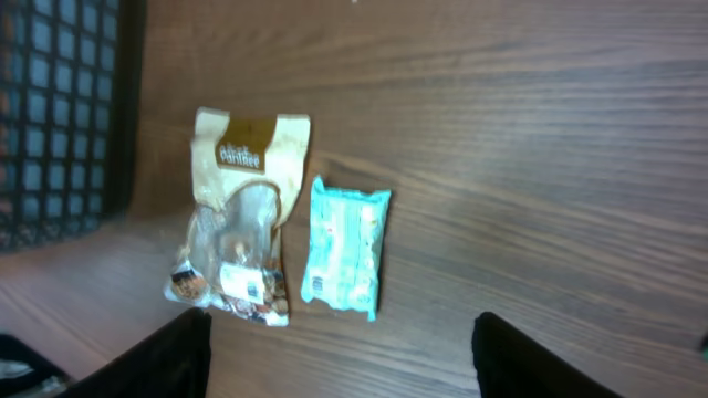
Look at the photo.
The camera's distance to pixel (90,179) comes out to 43.6 centimetres.
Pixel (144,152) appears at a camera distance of 48.3 centimetres.
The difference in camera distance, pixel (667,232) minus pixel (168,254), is -21.6 centimetres.
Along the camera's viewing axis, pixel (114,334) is 52.7 centimetres out.
